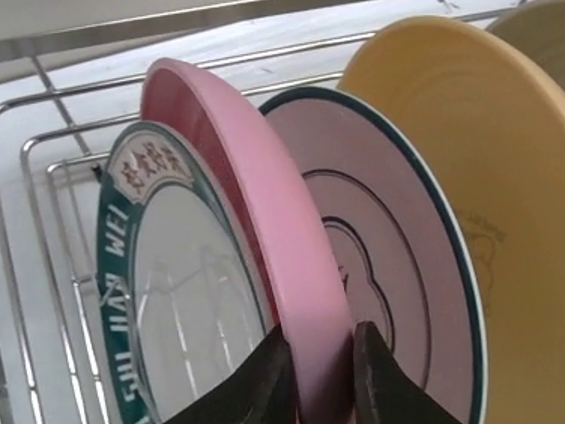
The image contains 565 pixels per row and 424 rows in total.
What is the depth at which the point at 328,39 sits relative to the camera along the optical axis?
383mm

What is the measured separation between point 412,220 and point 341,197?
4.4 cm

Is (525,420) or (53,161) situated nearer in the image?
(525,420)

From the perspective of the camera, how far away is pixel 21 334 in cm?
32.1

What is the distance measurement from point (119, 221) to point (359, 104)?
13.4cm

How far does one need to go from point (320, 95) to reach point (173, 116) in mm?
52

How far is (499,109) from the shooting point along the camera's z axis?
0.596ft

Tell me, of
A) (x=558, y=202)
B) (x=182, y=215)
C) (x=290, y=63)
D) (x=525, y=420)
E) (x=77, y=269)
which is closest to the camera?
(x=558, y=202)

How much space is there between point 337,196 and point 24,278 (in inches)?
7.42

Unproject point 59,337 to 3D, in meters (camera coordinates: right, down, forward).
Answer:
(-0.117, 0.067, 0.322)

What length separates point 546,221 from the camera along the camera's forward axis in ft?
0.558

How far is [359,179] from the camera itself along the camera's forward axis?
21.9 cm

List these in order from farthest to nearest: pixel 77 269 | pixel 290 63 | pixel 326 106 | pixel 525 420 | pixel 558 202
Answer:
pixel 290 63
pixel 77 269
pixel 326 106
pixel 525 420
pixel 558 202

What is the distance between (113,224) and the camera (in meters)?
0.284

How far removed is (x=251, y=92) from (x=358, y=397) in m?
0.295

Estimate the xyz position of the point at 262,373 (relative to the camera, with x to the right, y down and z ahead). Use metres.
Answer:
(-0.004, 0.029, 0.106)

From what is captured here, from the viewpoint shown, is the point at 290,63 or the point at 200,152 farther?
the point at 290,63

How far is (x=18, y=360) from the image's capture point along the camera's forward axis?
12.48 inches

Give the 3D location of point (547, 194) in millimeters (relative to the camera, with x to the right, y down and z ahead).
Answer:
(78, -5, 167)

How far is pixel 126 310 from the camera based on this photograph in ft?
0.980

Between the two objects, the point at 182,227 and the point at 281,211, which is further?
the point at 182,227

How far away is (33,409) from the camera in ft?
1.018

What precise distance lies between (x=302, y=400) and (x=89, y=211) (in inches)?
9.82
